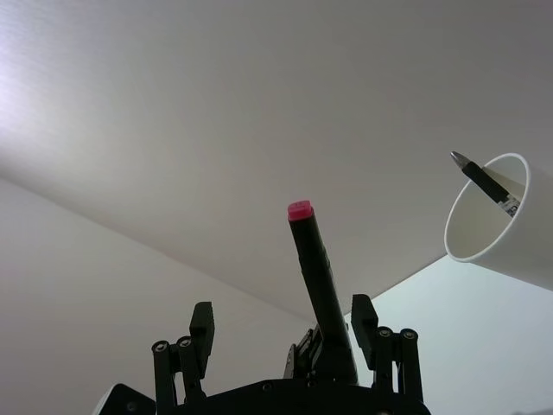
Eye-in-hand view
Query: Range to the pen at pixel (314, 269)? Use cm.
Result: 18.2 centimeters
Query: Tell me the distance from the camera to pixel (229, 169). Use cm.
Result: 51.3 centimeters
Query: Tell me the distance from the viewpoint to pixel (486, 310). Use cm.
Result: 36.8 centimeters
Query: From the viewpoint of this shot, is pixel (498, 201) under 37 centimeters away?
Result: yep
Query: How far does the camera sit from pixel (26, 169)? Use cm.
Result: 77.3 centimeters
Query: Estimate depth: pixel (530, 159). Use cm.
Result: 33.2 centimeters
Query: How far into the scene is pixel (282, 212), counting from the camera? Use cm.
Result: 55.5 centimeters
